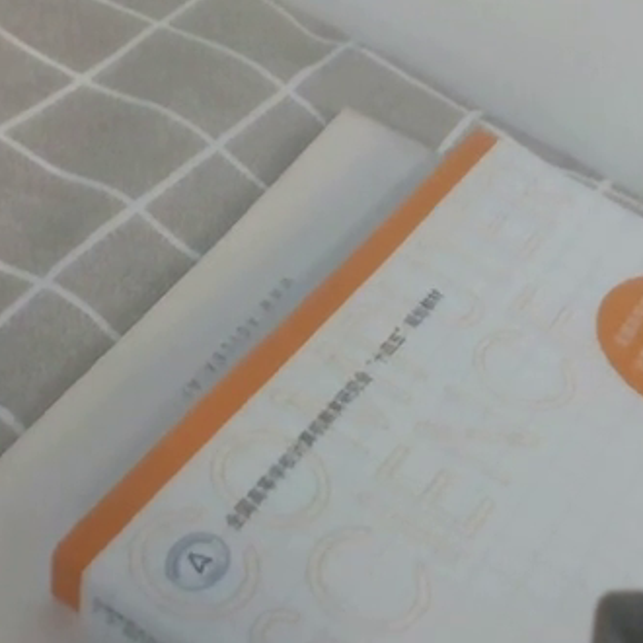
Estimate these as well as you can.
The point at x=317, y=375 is 0.020 metres above the bed.
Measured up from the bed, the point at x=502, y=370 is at 0.020 metres.
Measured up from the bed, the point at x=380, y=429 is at 0.020 metres.
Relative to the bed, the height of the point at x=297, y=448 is 0.020 metres.
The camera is 0.212 metres above the bed.
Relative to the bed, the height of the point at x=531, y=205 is 0.020 metres.
